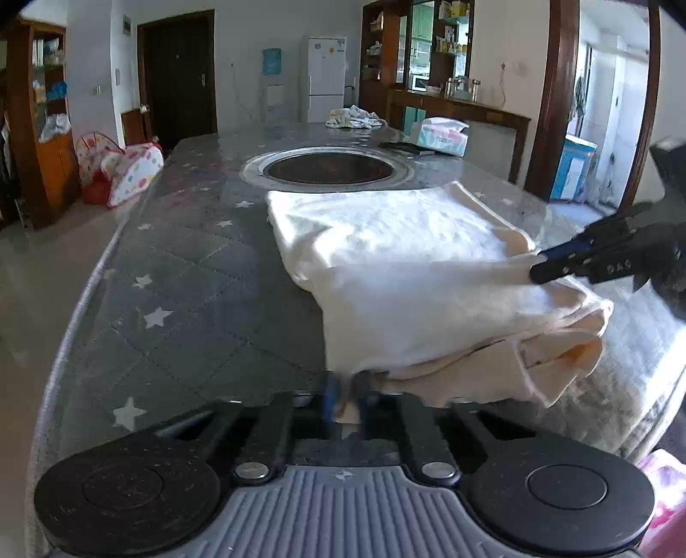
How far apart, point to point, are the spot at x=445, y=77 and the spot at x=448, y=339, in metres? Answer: 3.368
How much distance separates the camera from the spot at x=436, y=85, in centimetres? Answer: 255.3
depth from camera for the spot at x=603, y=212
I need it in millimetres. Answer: 2591
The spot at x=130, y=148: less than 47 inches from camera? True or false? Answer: false
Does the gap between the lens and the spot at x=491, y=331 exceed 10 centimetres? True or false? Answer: true
